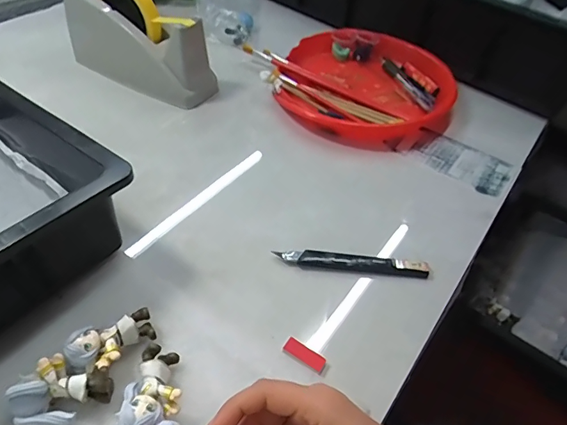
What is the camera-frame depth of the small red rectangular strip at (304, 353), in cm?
35.0
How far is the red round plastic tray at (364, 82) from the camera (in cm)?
61.8
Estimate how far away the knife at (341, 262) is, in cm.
41.5
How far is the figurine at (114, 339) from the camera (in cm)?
32.9
